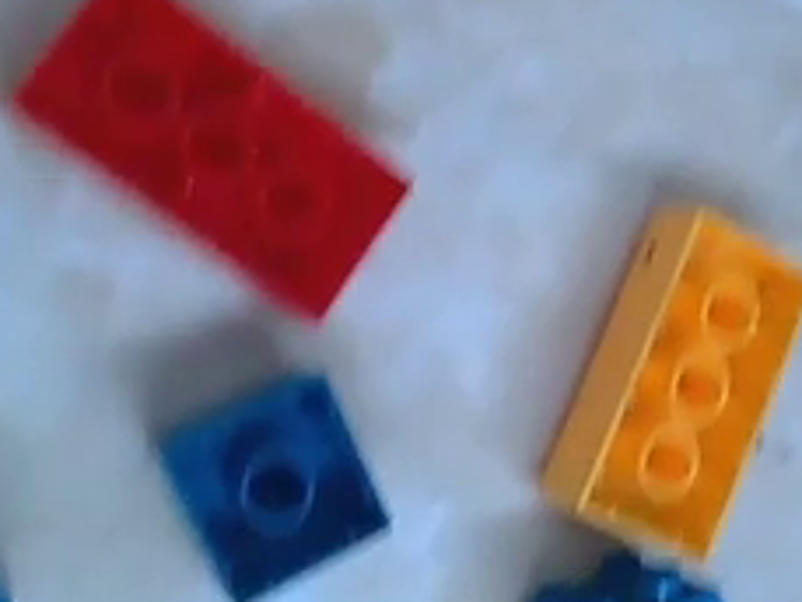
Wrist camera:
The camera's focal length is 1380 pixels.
Is the red lego at 141,89 less than 0.016 meters wide? Answer yes or no.
No
Does the red lego at 141,89 need to be pushed right or left to be horizontally centred in the photo?
Right
